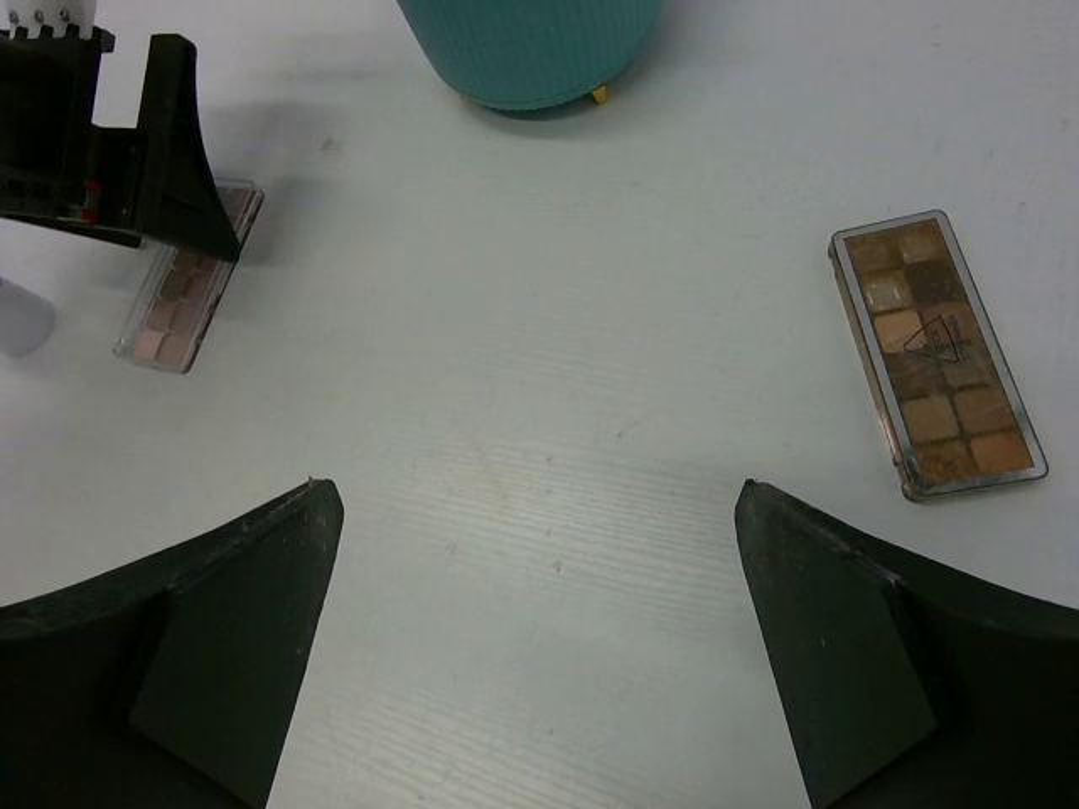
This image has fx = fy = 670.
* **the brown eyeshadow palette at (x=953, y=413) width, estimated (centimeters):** 5.5
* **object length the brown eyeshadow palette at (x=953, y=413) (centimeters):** 12.8
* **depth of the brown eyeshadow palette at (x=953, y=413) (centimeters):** 27.8
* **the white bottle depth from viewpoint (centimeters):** 41.9
